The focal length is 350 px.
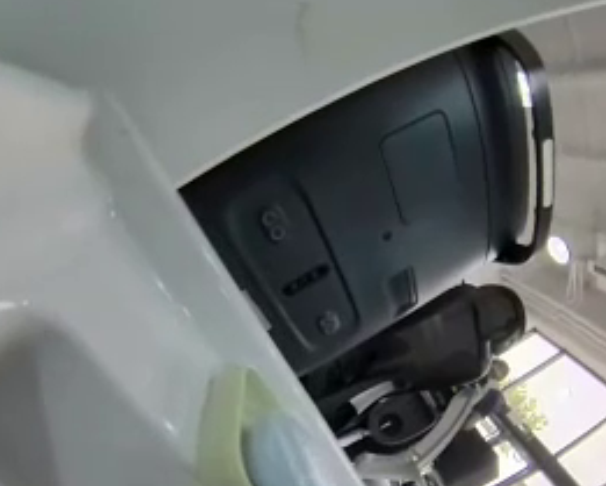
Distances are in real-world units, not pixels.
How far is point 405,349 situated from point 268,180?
0.838m

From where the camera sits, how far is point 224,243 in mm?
510

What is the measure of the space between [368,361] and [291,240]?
0.748 m

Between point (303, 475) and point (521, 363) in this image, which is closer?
point (303, 475)

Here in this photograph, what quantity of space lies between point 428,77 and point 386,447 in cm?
116.0

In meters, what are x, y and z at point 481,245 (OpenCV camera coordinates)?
(0.355, -0.006, 0.674)

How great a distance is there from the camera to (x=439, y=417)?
45.33 inches

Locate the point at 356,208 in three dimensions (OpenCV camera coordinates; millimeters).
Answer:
(82, -55, 552)

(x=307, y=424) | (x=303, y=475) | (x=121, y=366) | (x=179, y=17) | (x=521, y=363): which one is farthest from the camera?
(x=521, y=363)

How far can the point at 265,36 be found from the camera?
7.43 inches

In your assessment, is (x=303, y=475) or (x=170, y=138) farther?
(x=170, y=138)

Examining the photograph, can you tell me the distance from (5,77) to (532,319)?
796.0cm

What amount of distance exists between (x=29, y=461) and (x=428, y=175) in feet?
1.948

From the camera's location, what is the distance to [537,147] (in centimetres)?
53.5

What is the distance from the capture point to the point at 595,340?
482.8 centimetres

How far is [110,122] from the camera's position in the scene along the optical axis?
161mm

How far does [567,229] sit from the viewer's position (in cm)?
598.7

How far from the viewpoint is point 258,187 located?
19.54 inches

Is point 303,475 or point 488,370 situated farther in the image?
point 488,370

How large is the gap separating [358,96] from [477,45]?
22.2cm

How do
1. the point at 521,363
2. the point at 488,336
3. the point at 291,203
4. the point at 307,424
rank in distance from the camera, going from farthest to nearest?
the point at 521,363 → the point at 488,336 → the point at 291,203 → the point at 307,424

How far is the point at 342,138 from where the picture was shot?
50.5cm

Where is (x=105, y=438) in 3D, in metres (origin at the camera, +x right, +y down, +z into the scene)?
(-0.067, 0.063, 0.094)
